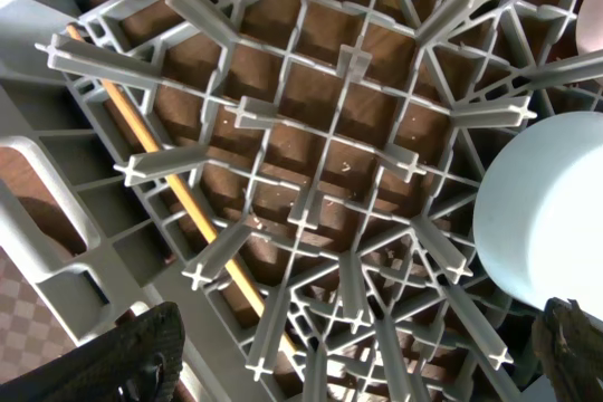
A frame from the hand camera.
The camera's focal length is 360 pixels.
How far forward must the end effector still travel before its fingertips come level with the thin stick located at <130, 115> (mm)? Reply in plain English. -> Along the gripper's pointing direction, the thin stick located at <130, 115> lies ahead of the fingertips by 141 millimeters.
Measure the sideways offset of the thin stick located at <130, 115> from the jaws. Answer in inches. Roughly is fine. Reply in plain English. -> With respect to the gripper tips, the lateral displacement of the thin stick located at <130, 115> is 5 inches left.
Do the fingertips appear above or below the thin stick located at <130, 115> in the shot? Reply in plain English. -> The fingertips appear below the thin stick located at <130, 115> in the shot.
